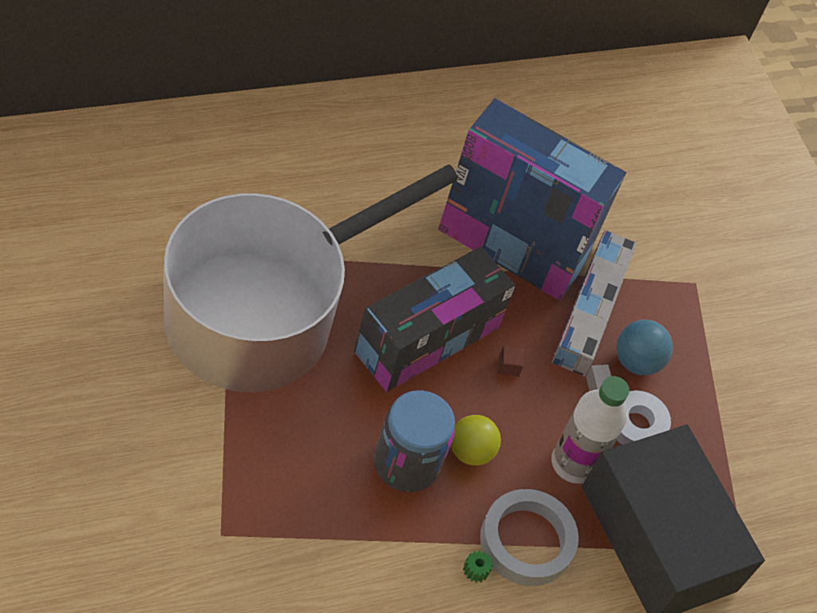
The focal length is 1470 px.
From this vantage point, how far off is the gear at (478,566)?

The depth at the gear at (478,566) is 1.61 meters.

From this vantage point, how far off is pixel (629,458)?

The depth at pixel (629,458) is 1.61 meters.

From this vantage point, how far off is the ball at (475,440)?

The depth at the ball at (475,440) is 1.63 meters.

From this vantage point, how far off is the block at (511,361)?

The depth at the block at (511,361) is 1.73 meters.

